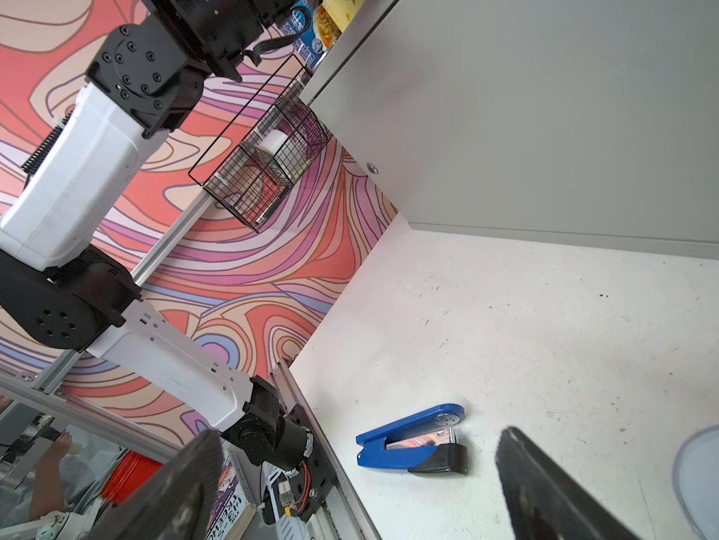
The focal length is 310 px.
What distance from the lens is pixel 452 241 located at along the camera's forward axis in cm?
58.0

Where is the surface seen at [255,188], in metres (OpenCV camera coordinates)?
(-0.242, -0.177, 0.714)

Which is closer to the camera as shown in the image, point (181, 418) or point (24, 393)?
point (24, 393)

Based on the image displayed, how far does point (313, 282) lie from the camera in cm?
82.0

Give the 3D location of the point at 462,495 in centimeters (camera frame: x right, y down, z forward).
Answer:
(10.3, 21.1, 31.0)

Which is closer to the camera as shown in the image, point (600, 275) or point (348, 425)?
point (600, 275)

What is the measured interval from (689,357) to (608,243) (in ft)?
0.444

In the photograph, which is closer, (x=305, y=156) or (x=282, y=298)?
(x=305, y=156)

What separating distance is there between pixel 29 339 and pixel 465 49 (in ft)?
2.759

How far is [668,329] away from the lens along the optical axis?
27.4 centimetres

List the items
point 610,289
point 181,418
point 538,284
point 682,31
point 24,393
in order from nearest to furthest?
point 682,31 → point 610,289 → point 538,284 → point 24,393 → point 181,418

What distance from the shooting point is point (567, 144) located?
28.7 cm

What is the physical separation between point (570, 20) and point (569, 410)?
0.976ft

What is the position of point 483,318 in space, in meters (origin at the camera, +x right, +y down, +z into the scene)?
(0.169, 0.062, 0.422)

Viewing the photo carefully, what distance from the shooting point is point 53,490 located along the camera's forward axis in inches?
37.05

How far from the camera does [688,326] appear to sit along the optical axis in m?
0.265

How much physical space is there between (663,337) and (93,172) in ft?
1.724

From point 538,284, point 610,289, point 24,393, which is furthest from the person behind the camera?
point 24,393

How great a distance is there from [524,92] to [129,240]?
0.721 metres

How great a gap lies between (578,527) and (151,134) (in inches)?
14.17

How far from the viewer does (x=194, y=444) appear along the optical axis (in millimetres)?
82

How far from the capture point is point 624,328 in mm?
297

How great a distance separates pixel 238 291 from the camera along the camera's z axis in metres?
0.740
